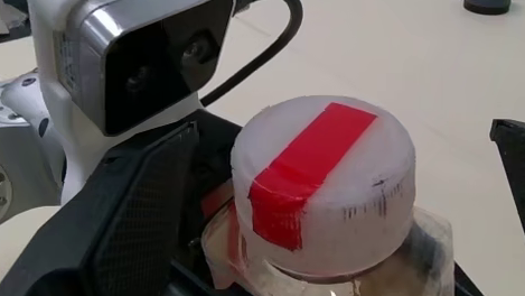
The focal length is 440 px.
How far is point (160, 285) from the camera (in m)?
0.079
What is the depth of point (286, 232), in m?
0.084
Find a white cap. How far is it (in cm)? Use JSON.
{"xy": [324, 164], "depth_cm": 8.7}
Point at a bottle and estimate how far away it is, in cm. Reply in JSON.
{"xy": [324, 234], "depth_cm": 8.2}
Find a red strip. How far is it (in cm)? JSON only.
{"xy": [281, 190], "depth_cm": 8.3}
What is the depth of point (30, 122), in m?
0.175
